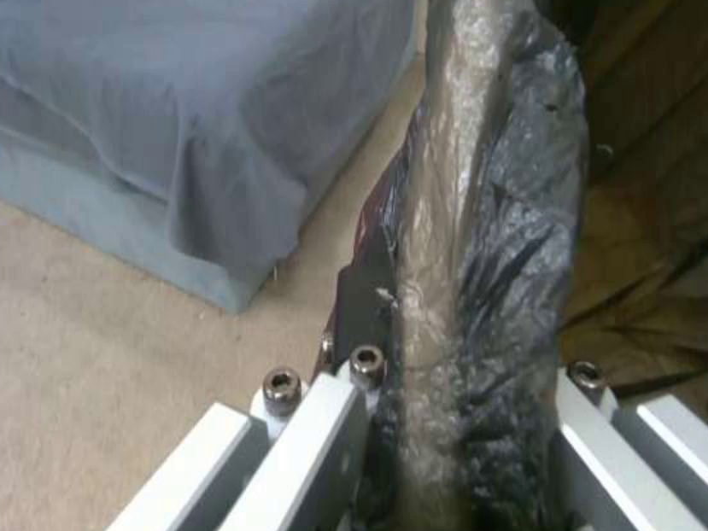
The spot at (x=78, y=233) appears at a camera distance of 74.5 cm.
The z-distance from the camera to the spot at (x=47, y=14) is 54.8 cm.
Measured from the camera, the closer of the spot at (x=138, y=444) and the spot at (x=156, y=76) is the spot at (x=156, y=76).
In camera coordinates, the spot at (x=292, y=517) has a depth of 6.7 cm.
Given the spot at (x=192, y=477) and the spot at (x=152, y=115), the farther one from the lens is the spot at (x=152, y=115).
